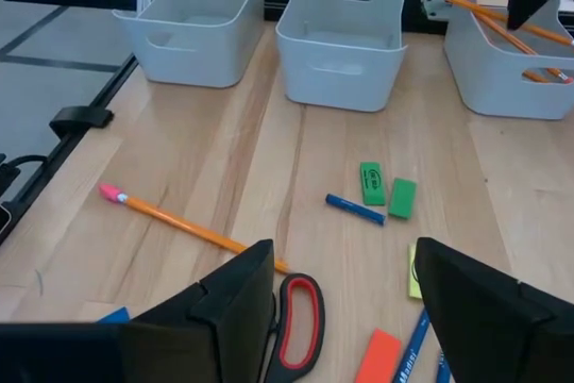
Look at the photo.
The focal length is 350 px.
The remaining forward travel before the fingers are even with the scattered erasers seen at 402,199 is 19.9 cm.
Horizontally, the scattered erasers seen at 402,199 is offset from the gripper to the right.
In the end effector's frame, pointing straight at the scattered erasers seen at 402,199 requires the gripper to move down.
